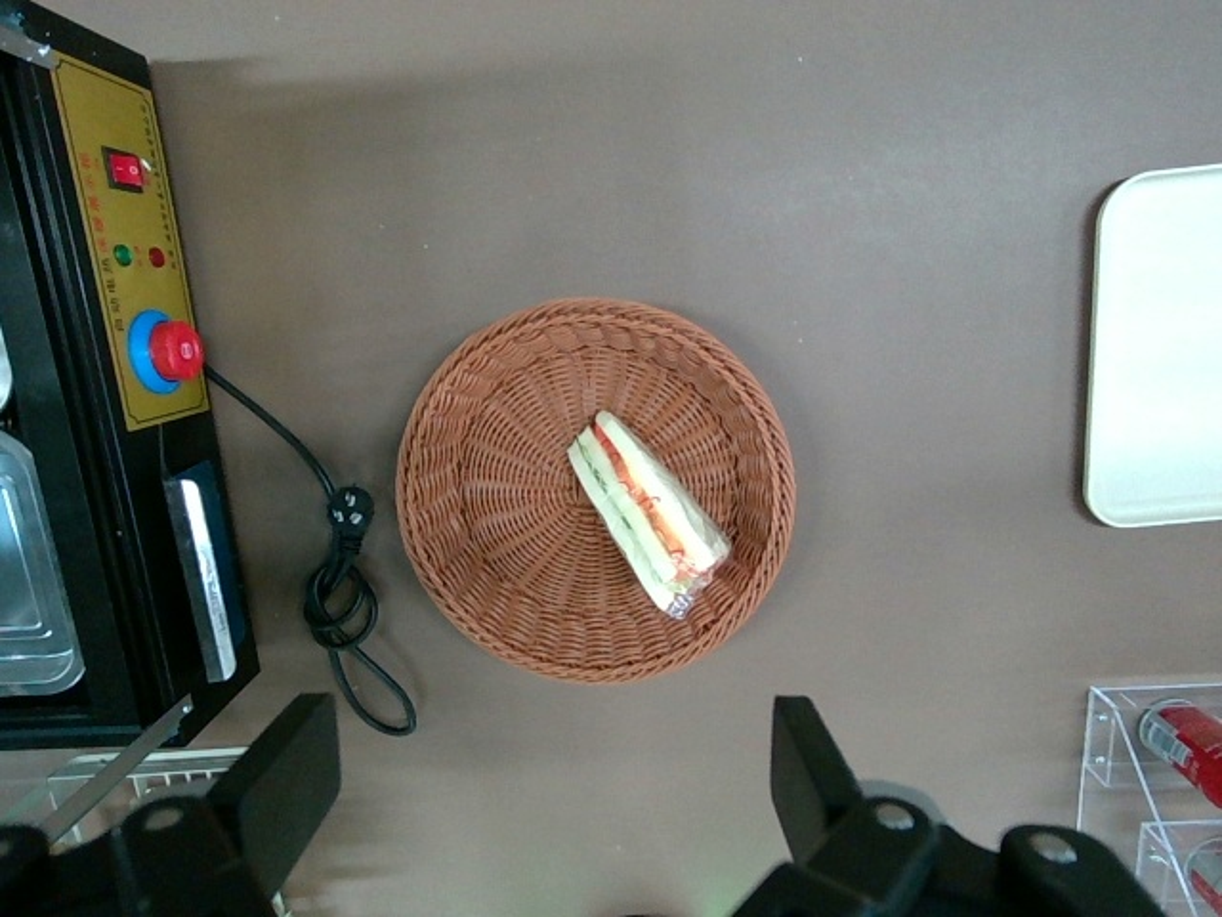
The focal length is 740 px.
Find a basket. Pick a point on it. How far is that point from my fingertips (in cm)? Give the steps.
Where the fingertips would meet: pixel (561, 706), depth ≈ 16.3 cm
Basket: pixel (476, 497), depth ≈ 58.9 cm
Ahead = object depth − fingertip depth = 58.9 − 16.3 = 42.6 cm
Right of the fingertips ≈ -9.9 cm
Down from the fingertips ≈ -2.9 cm
Straight-line distance = √(ahead² + right² + down²) = √(42.6² + (-9.9)² + (-2.9)²) = 43.8 cm
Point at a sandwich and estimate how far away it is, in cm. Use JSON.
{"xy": [648, 512], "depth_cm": 50.2}
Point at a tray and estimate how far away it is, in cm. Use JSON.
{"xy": [1163, 344], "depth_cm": 55.4}
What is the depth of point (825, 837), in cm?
10.4
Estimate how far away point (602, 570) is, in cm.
59.9
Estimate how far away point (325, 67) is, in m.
0.532
